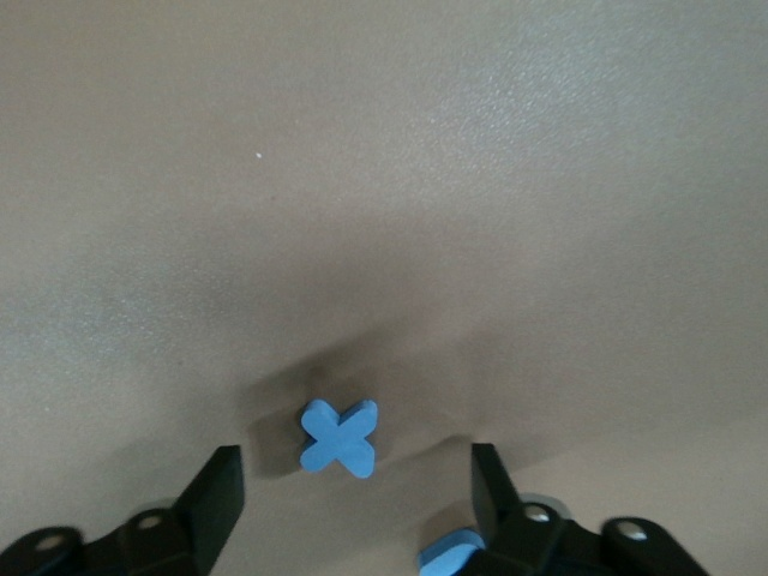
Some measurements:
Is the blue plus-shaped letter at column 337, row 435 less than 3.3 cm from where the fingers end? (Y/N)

Y

